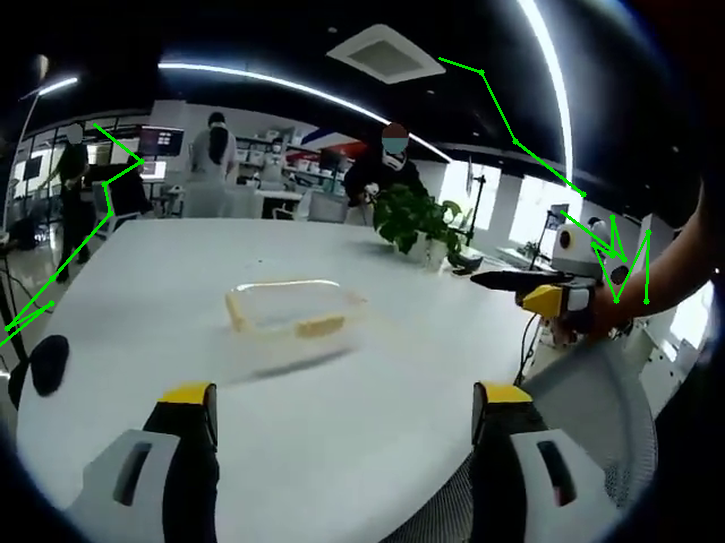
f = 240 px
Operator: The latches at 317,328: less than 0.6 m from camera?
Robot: yes
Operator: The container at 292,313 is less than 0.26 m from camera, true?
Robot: no
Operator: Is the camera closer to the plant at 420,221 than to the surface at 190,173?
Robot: yes
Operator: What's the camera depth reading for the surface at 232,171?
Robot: Around 2.47 m.
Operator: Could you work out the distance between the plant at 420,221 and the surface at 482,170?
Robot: I'd say 5.31 m.
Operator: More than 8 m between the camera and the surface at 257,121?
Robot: no
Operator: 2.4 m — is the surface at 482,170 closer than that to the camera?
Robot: no
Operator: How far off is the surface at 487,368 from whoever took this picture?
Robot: Roughly 0.35 m from the viewpoint.
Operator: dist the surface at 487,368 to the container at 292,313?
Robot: 0.36 m
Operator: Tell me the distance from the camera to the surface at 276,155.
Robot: I'd estimate 4.42 m.
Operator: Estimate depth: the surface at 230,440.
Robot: Roughly 0.16 m from the viewpoint.
